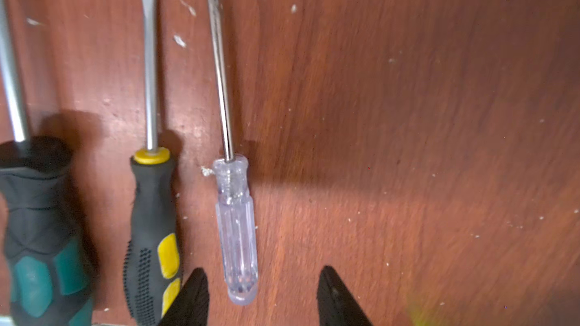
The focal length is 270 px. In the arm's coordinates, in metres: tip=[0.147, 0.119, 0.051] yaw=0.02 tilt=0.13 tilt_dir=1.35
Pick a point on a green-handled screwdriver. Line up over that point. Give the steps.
Green-handled screwdriver: pixel (25, 167)
Going straight down, the gripper lands at: (269, 211)
Offset right in the image ≈ -0.093 m
Offset up in the image ≈ 0.032 m
Image right, in the arm's axes = (cos(yaw), sin(yaw)) = (cos(0.02), sin(0.02)) = (1.000, 0.020)
Image up, in the arm's axes = (-sin(yaw), cos(yaw)) = (-0.020, 1.000)
Move = offset right * image right + offset up * image up = -0.093 * (1.000, 0.020) + 0.032 * (-0.020, 1.000) = (-0.094, 0.030) m
Goal = tip + move = (0.147, 0.119) + (-0.094, 0.030) = (0.053, 0.149) m
Distance to move = sqrt((-0.094)^2 + 0.030^2) = 0.099 m
Lined up before the move (within 0.02 m)? 0.099 >= 0.02, so no
